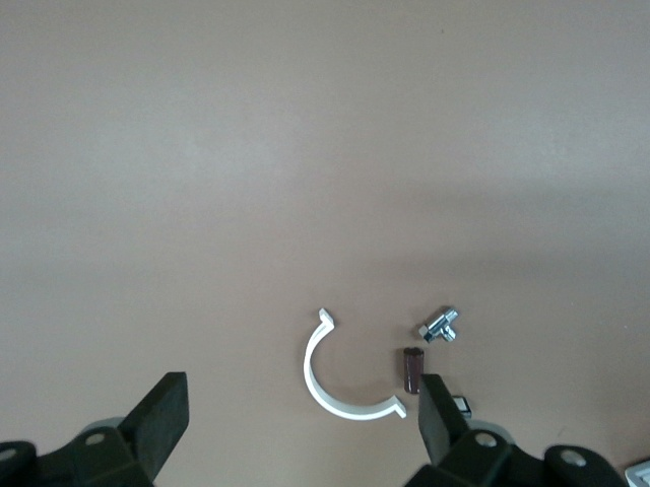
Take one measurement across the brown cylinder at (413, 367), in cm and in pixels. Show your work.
Physical size ≈ 6.7 cm
Edges: (413, 347), (413, 394)
Apparent size = 394 - 347 = 47 px
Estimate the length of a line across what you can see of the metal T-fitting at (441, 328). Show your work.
Physical size ≈ 5.9 cm
Edges: (428, 342), (457, 313)
Apparent size = sqrt((457 - 428)^2 + (342 - 313)^2) = 41 px
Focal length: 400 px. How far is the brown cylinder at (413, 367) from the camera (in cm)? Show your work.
Distance from the camera = focal length * physical size / apparent size = 400 * 6.7 / 47 = 57.0 cm
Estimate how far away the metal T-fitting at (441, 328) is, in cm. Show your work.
Distance from the camera = focal length * physical size / apparent size = 400 * 5.9 / 41 = 57.6 cm
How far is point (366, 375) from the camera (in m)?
0.589
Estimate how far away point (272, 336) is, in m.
0.582
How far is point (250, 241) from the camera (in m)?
0.557
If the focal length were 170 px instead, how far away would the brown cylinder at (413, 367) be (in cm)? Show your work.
Distance from the camera = focal length * physical size / apparent size = 170 * 6.7 / 47 = 24.2 cm
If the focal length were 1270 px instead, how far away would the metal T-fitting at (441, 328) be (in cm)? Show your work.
Distance from the camera = focal length * physical size / apparent size = 1270 * 5.9 / 41 = 182.8 cm
